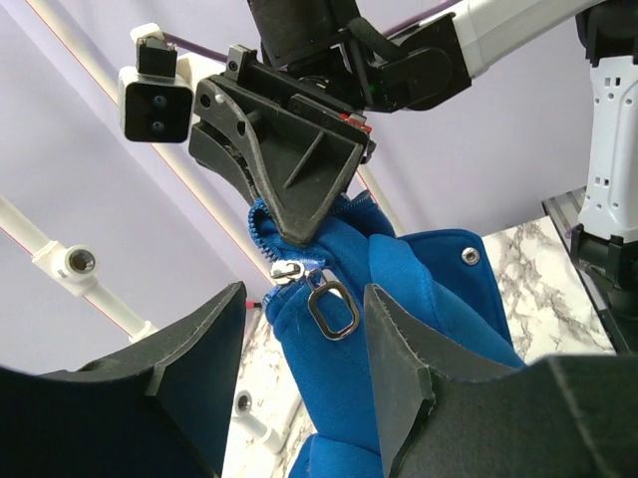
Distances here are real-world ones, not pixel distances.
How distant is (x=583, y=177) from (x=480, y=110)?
9.63 inches

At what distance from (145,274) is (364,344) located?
760mm

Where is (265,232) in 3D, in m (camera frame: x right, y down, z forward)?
(-0.026, -0.005, 0.176)

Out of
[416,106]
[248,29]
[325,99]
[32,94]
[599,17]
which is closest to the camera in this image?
[325,99]

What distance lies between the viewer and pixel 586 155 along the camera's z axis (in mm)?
711

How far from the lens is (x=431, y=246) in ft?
0.984

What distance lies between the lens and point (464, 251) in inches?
11.65

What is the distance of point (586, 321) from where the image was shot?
1.791 ft

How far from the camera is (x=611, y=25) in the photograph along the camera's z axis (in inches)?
13.86

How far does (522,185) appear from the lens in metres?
0.768

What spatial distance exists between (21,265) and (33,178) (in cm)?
16.5

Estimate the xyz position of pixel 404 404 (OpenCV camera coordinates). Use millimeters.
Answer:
(17, 33, 81)

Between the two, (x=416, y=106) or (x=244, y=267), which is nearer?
(x=416, y=106)

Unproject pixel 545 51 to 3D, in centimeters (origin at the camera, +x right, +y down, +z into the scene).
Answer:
(36.0, -31.1, 62.3)

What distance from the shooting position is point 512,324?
1.994 ft

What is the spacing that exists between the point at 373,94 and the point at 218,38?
531 mm

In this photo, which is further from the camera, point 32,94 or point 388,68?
point 32,94

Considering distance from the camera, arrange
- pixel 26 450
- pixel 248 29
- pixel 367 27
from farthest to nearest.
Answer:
pixel 248 29, pixel 367 27, pixel 26 450

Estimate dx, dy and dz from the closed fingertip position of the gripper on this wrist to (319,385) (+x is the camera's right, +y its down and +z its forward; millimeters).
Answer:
(5, 43, 21)

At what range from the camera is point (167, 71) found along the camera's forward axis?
0.242 meters

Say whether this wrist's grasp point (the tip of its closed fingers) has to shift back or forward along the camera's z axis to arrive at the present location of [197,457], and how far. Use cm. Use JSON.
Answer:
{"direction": "back", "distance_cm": 5.8}

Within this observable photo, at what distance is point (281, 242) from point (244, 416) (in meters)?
0.498

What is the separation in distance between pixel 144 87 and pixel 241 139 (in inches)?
3.17

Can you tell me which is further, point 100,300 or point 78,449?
point 100,300

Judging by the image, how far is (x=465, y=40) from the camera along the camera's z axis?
11.63 inches

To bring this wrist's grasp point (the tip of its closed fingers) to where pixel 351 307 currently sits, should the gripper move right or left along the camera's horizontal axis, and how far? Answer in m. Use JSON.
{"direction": "right", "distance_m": 0.019}

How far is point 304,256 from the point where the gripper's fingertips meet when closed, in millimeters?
25
